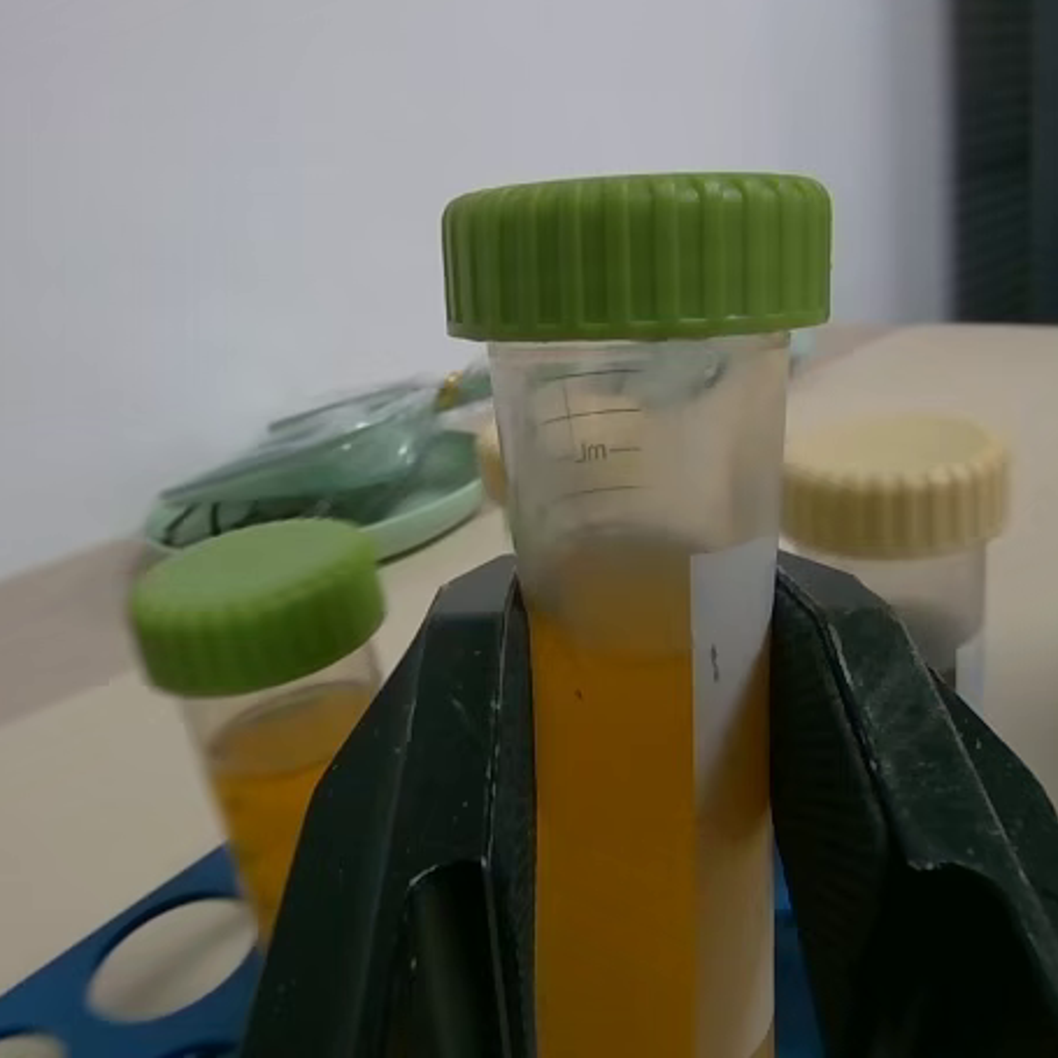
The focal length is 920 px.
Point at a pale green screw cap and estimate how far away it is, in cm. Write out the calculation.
Position in the image: (263, 605)
Edges: (136, 641), (376, 576)
Apparent size = sqrt((376 - 136)^2 + (641 - 576)^2) = 249 px
Real size: about 3.4 cm
Distance from the camera = focal length * real size / apparent size = 920 * 3.4 / 249 = 12.6 cm
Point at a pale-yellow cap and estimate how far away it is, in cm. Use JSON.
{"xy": [910, 487], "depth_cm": 12.8}
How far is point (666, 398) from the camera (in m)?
0.074
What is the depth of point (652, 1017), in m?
0.090
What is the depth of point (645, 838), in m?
0.083
